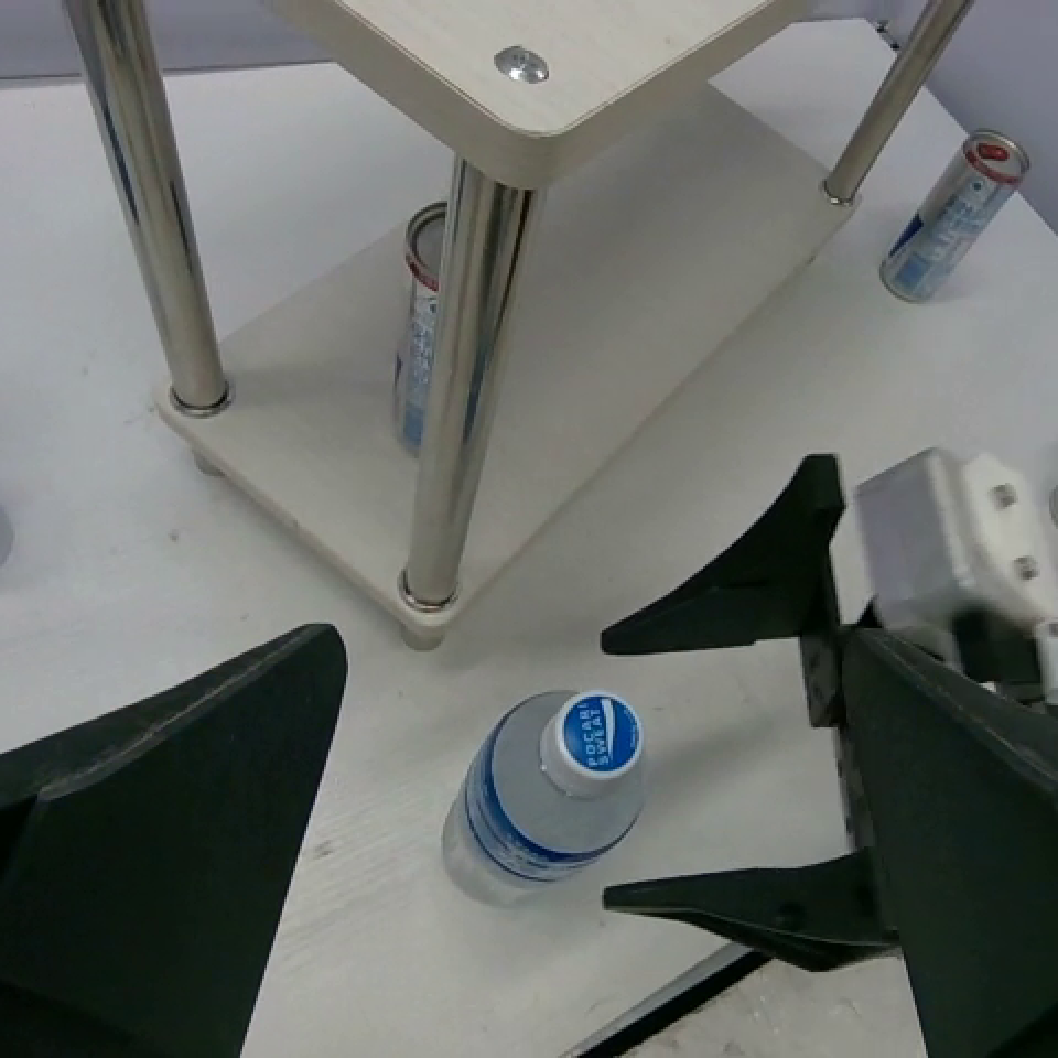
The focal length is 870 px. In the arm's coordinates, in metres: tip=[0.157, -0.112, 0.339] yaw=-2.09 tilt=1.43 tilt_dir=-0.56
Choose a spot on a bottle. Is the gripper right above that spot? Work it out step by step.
Bottle: at (549, 799)
Spot straight below the gripper: (443, 910)
Gap right in the image ≈ 0.020 m
Gap up in the image ≈ 0.011 m
Image right, in the arm's axes = (cos(yaw), sin(yaw)) = (cos(-2.09), sin(-2.09)) = (-0.496, -0.868)
Image up, in the arm's axes = (-sin(yaw), cos(yaw)) = (0.868, -0.496)
Move = gap right × image right + gap up × image up = 0.020 × (-0.496, -0.868) + 0.011 × (0.868, -0.496) = (0.000, -0.023) m
New position = tip + move = (0.157, -0.112) + (0.000, -0.023) = (0.157, -0.135) m
Distance to move = √(0.000² + (-0.023)²) = 0.023 m
Lined up (within 0.02 m)? 0.023 ≥ 0.02, so no
